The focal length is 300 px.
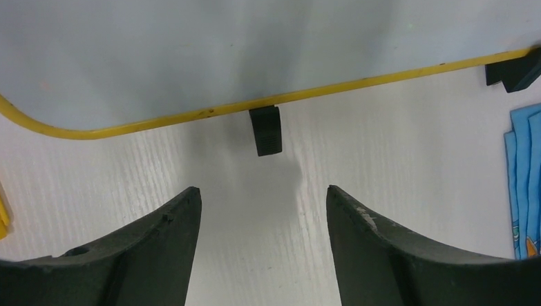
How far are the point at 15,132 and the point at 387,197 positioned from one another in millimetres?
215

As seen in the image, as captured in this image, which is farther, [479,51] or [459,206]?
[459,206]

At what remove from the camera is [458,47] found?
14.3cm

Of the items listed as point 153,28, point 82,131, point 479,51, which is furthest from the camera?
point 479,51

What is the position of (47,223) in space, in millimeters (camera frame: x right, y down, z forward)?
(-122, 39, 159)

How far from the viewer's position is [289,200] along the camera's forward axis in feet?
0.591

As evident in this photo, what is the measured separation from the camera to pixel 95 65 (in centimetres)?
10.1

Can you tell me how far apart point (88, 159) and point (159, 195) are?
4.2cm

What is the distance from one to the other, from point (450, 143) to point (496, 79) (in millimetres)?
47

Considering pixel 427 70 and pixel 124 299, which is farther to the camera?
pixel 427 70

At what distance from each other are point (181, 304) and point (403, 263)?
0.086 meters

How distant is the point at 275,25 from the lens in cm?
10.6

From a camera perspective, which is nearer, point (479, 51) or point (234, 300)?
point (479, 51)

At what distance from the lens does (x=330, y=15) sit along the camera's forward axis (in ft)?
0.354

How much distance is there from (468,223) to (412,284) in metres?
0.178

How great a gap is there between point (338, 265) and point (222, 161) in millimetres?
84

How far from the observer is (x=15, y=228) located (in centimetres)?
15.7

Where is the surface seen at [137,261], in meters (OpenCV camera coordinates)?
(-0.035, 0.028, 0.076)

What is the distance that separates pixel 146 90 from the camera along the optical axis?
0.117 metres

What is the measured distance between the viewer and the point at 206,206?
172 millimetres

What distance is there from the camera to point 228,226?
0.576 feet

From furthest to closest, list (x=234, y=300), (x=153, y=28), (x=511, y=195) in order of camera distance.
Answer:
(x=511, y=195)
(x=234, y=300)
(x=153, y=28)

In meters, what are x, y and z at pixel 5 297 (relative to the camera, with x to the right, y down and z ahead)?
(-0.039, 0.021, 0.042)
